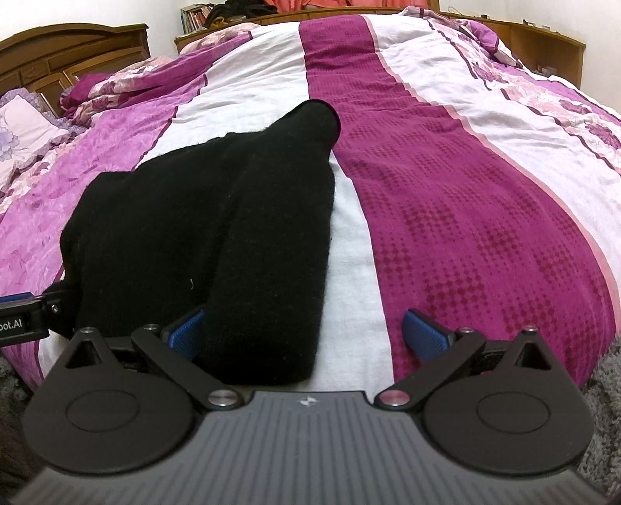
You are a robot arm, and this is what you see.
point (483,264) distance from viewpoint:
161 mm
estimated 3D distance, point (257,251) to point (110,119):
829 mm
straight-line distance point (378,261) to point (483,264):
69 mm
